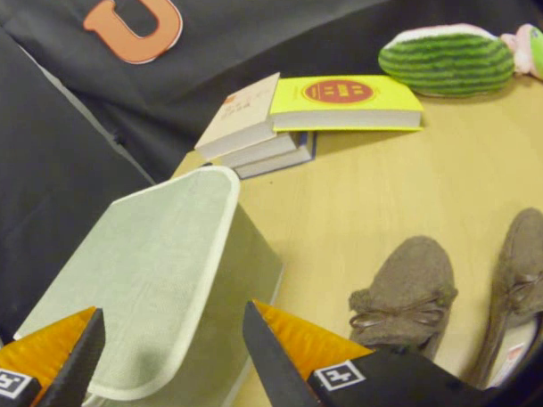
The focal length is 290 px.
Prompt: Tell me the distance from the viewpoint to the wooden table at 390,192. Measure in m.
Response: About 0.386 m

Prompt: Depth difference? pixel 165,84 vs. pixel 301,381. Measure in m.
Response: About 0.668 m

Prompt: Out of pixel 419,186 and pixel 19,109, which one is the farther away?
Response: Pixel 19,109

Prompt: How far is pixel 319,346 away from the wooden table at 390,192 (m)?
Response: About 0.326 m

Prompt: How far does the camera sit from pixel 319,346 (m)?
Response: About 0.106 m

